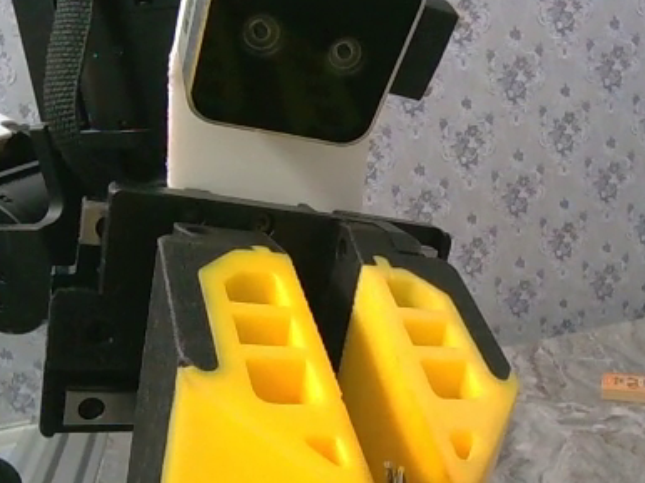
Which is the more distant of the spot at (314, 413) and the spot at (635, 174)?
spot at (635, 174)
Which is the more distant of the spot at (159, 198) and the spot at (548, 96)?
spot at (548, 96)
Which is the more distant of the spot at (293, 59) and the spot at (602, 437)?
spot at (602, 437)
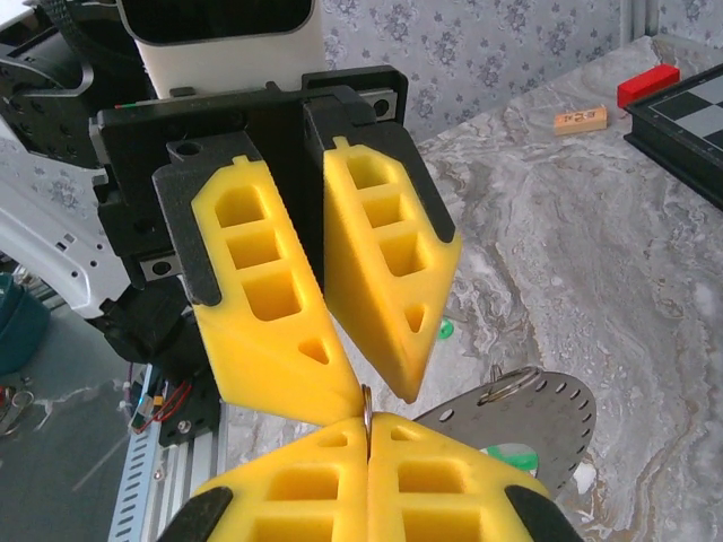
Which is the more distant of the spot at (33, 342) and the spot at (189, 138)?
spot at (33, 342)
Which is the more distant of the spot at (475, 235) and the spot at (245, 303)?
spot at (475, 235)
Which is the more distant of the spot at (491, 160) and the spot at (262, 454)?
spot at (491, 160)
